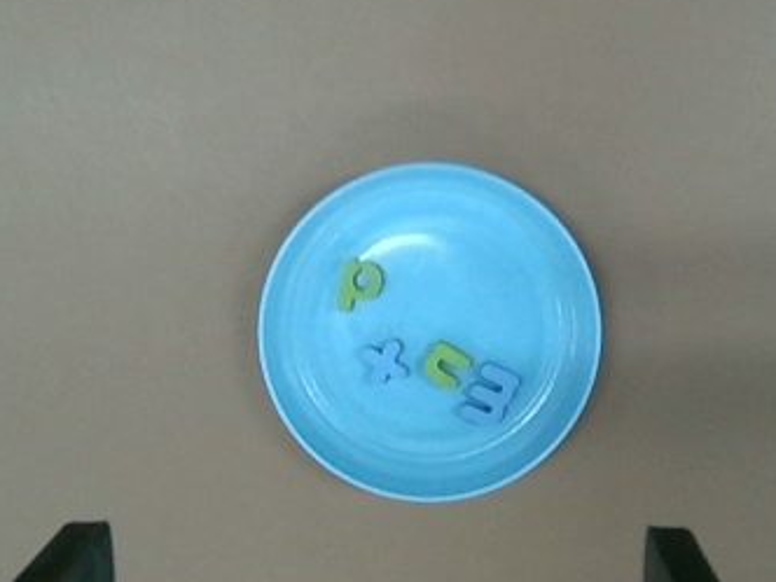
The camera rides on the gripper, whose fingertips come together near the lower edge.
the blue plate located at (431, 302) approach depth from fingertips = 38 cm
